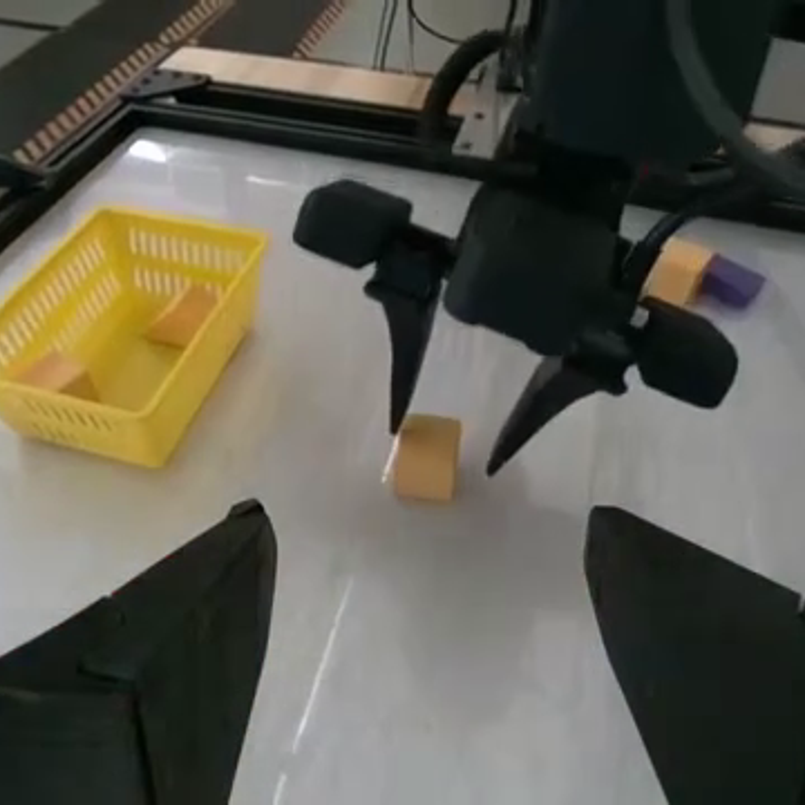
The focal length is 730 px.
### Please report the left/right offset of the purple block from the gripper. Give it in centimeters. Round it. Answer in JSON. Count right as positive.
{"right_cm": 23}

### How deep is the purple block relative to the fingertips, in the gripper's pointing direction, in centimeters? Round it. Answer in JSON.
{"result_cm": 38}

